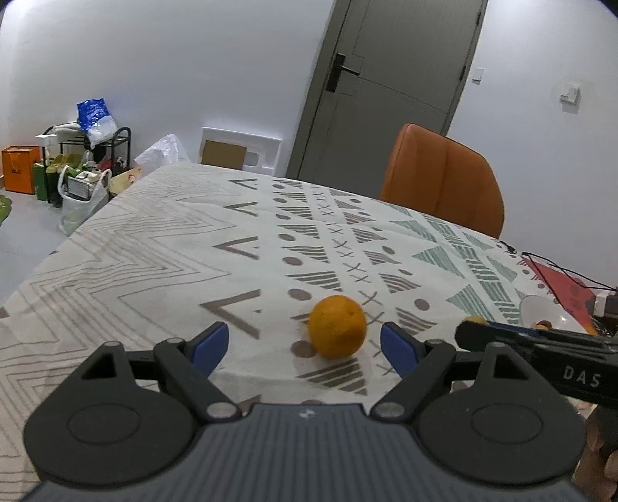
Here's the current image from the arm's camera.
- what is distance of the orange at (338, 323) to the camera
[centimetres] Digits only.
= 17.4
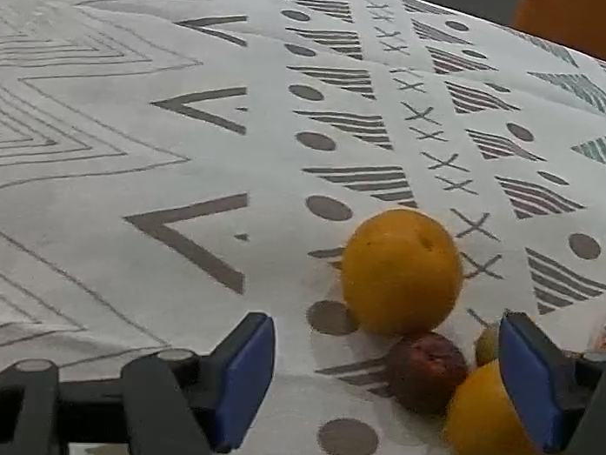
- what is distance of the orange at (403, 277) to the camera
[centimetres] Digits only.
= 19.7
